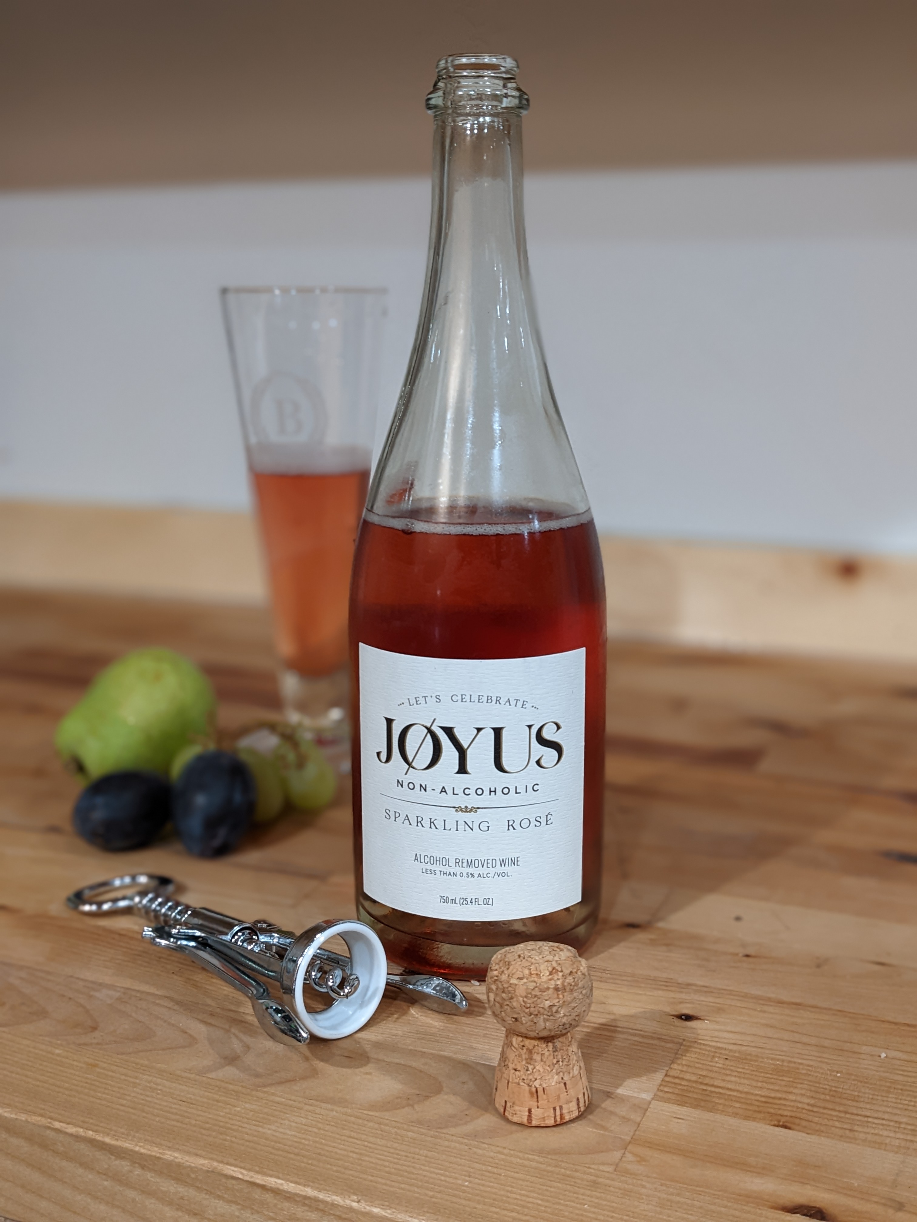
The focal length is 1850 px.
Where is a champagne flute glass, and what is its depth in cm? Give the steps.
Location: (310, 474)
Edges: (302, 291), (331, 753)
Apparent span = sqrt((331 - 302)^2 + (753 - 291)^2) = 463 px
Real span ≈ 19.0 cm
Depth = focal length * real span / apparent span = 1850 * 19.0 / 463 = 75.9 cm
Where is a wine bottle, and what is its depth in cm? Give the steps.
Location: (475, 590)
Edges: (475, 972), (482, 55)
Apparent span = sqrt((482 - 475)^2 + (972 - 55)^2) = 917 px
Real span ≈ 28.9 cm
Depth = focal length * real span / apparent span = 1850 * 28.9 / 917 = 58.3 cm
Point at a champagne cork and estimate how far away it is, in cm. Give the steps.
Location: (538, 1033)
Edges: (536, 942), (543, 1126)
Apparent span = sqrt((543 - 536)^2 + (1126 - 942)^2) = 184 px
Real span ≈ 5.2 cm
Depth = focal length * real span / apparent span = 1850 * 5.2 / 184 = 52.3 cm
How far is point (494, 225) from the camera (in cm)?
58.1
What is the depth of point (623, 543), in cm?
98.8
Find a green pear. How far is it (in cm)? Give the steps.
Location: (136, 714)
Edges: (62, 756), (206, 676)
Apparent span = sqrt((206 - 62)^2 + (756 - 676)^2) = 165 px
Real span ≈ 6.5 cm
Depth = focal length * real span / apparent span = 1850 * 6.5 / 165 = 72.9 cm
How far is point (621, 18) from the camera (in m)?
0.761
